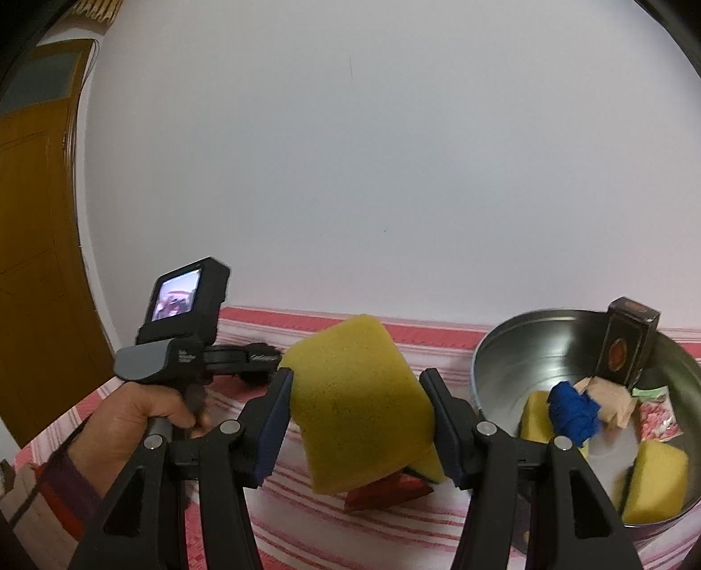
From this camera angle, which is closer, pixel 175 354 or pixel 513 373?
pixel 175 354

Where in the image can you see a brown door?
(35, 262)

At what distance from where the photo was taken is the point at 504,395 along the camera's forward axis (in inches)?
9.09

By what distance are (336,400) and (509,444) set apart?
0.204 feet

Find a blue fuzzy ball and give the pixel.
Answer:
(572, 410)

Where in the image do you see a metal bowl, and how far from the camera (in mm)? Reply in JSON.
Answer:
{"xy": [500, 360], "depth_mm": 251}

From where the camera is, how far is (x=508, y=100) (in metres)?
0.265

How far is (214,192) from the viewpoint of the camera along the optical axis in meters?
0.495

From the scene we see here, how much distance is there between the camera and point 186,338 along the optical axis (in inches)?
6.14

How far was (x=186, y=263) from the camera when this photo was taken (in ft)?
1.964

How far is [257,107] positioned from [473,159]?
371mm

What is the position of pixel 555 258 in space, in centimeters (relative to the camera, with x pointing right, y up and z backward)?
(29.4, 4.2, -31.6)

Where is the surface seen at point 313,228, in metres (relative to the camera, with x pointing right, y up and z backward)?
(-0.061, 0.094, -0.446)

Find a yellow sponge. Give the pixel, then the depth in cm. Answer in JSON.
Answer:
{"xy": [357, 405], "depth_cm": 9.2}

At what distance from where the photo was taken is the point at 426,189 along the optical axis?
0.360 meters

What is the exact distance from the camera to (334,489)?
0.269ft

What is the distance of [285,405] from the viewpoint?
0.093 meters

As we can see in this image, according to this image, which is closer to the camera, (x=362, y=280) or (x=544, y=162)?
(x=544, y=162)

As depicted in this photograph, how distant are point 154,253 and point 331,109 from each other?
0.642 m

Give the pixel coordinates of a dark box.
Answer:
(626, 352)

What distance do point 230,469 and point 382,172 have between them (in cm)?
38.9

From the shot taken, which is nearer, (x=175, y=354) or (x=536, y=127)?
(x=175, y=354)
